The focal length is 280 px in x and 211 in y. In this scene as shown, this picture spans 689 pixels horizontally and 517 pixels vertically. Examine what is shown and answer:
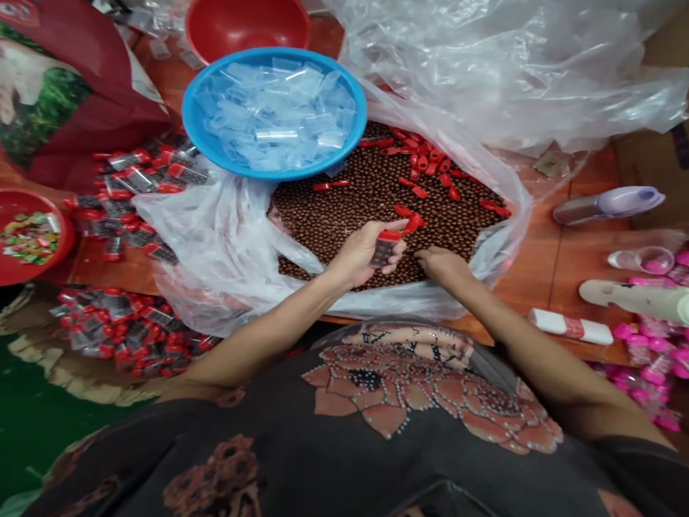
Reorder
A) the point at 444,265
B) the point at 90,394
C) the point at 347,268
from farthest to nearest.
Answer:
the point at 90,394, the point at 444,265, the point at 347,268

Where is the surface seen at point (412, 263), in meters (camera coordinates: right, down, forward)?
(0.136, 0.013, 0.554)

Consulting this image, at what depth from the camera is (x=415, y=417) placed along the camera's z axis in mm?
182

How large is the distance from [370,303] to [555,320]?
37.8cm

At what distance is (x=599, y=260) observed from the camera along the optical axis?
58.5cm

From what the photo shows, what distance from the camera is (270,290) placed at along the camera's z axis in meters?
0.54

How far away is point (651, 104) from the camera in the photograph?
31.7cm

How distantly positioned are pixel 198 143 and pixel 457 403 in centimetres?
59.4

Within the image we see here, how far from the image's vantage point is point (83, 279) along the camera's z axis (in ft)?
2.17

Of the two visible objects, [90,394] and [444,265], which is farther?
[90,394]

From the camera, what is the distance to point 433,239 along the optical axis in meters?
0.55

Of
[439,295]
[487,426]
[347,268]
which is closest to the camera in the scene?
[487,426]

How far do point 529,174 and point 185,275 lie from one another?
79.3cm

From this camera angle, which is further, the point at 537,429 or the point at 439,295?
the point at 439,295

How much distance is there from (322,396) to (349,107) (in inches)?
22.06

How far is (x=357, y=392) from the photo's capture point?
0.640 feet

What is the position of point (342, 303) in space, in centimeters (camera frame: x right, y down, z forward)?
(-0.3, 10.7, 52.3)

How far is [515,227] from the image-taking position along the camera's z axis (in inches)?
19.76

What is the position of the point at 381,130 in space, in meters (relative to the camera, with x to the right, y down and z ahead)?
(0.079, -0.365, 0.568)

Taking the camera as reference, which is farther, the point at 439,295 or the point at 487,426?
the point at 439,295

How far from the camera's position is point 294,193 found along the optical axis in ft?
1.93

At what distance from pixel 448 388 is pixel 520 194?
439 mm

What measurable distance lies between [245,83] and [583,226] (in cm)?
77.1
